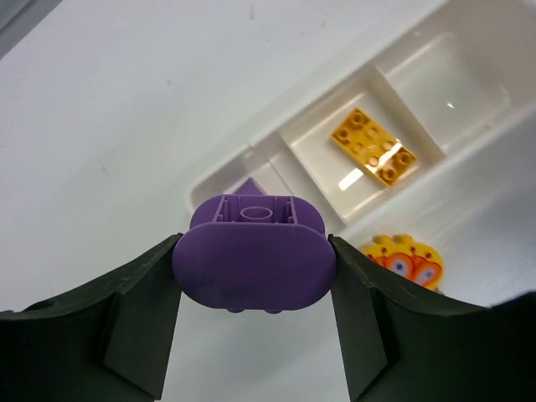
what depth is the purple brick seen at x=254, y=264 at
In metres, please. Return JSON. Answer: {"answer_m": 0.123}
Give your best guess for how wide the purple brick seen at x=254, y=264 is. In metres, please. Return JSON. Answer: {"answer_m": 0.059}
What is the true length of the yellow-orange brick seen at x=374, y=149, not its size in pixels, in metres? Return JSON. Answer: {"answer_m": 0.062}
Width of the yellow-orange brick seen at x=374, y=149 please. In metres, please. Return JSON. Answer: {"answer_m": 0.033}
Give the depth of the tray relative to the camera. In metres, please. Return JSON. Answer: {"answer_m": 0.264}
